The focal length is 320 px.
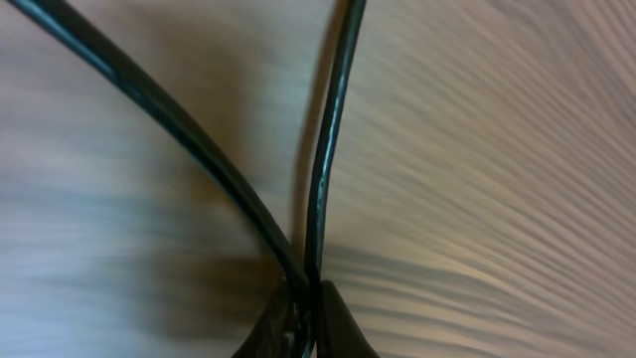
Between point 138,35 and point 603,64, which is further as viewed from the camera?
point 603,64

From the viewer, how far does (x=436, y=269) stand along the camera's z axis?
0.113 m

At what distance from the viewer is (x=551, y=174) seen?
0.398 feet

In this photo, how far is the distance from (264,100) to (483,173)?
0.079m

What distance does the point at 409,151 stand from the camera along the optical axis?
10.1 cm

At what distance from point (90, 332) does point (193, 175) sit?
0.049m

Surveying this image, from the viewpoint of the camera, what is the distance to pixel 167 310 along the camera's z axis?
87 mm

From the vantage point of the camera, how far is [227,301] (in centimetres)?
9.2

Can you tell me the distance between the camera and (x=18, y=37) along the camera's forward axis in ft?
0.219

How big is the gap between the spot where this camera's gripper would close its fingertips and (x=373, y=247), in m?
0.024

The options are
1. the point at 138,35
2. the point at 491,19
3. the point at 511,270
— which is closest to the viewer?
the point at 138,35

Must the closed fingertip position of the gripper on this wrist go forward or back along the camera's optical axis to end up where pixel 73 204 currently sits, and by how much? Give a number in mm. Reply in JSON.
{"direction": "back", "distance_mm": 19}

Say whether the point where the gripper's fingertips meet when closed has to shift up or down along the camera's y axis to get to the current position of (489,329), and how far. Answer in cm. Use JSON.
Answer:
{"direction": "down", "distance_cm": 2.6}

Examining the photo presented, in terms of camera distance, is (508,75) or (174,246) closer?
(174,246)

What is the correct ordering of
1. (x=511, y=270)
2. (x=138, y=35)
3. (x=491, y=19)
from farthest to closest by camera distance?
1. (x=511, y=270)
2. (x=491, y=19)
3. (x=138, y=35)

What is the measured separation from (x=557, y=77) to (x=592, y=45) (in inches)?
0.73

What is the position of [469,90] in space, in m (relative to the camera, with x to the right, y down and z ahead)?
(0.050, -0.028, 0.103)

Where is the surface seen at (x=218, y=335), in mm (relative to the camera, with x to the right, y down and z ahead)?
(-28, 46, 93)

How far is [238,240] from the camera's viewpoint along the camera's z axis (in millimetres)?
89

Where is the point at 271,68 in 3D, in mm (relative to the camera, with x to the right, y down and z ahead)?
(-11, -28, 83)

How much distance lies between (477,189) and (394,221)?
3.4 centimetres

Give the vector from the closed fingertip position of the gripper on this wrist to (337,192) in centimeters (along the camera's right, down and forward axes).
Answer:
(0.7, -3.0, 0.1)

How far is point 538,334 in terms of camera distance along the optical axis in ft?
0.451

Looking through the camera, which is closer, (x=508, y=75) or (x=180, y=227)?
(x=180, y=227)

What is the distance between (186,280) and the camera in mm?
87

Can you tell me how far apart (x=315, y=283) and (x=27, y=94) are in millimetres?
83
